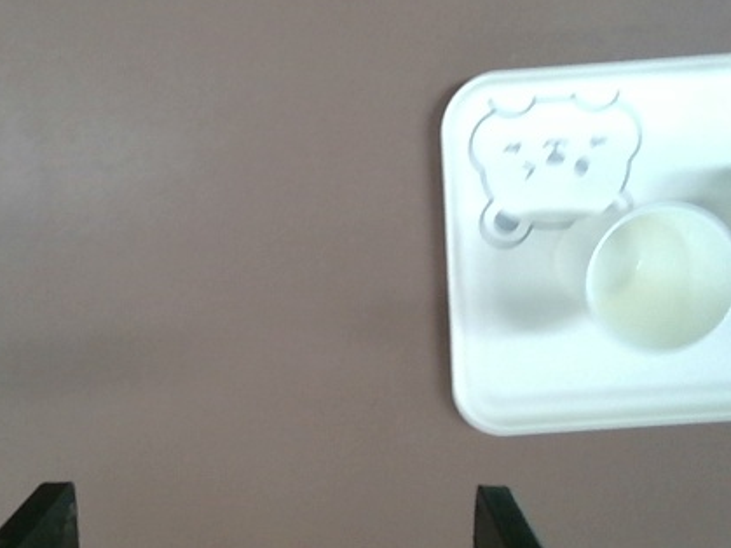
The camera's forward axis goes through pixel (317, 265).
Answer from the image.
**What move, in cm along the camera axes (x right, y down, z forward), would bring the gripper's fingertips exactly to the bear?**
(15.5, -12.2, 24.3)

